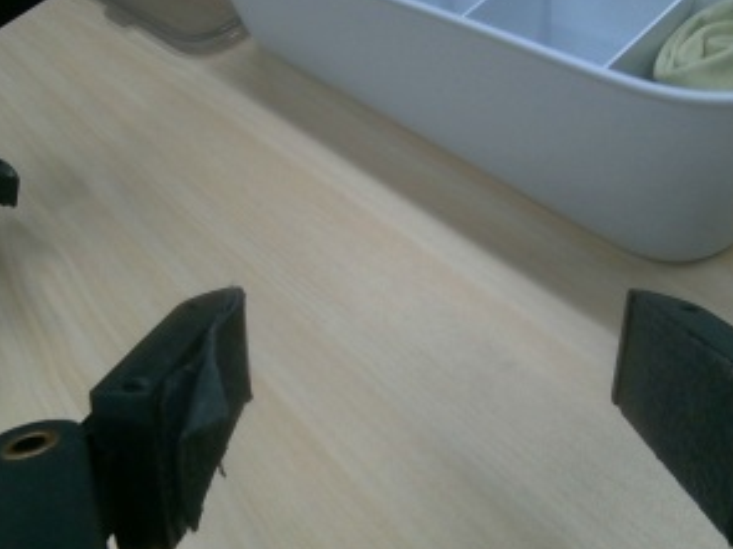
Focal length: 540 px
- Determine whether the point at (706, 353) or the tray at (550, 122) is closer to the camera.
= point at (706, 353)
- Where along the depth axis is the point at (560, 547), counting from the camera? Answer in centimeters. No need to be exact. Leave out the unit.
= 15
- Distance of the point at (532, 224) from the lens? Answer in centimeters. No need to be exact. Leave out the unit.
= 21
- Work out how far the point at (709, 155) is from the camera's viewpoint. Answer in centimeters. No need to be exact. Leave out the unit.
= 14
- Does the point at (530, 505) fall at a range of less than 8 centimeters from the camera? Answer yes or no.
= No
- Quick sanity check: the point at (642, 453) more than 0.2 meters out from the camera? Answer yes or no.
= No
